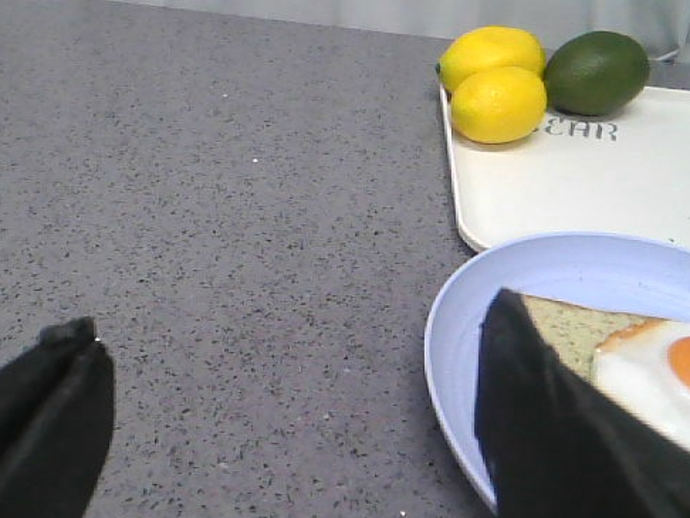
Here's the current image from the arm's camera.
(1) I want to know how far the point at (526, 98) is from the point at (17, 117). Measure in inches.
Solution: 14.7
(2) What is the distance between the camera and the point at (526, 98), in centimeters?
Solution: 50.9
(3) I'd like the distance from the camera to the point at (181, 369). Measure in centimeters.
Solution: 33.6
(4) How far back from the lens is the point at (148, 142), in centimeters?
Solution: 49.3
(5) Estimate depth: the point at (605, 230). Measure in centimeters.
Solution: 46.4
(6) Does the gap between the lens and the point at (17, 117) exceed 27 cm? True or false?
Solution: true
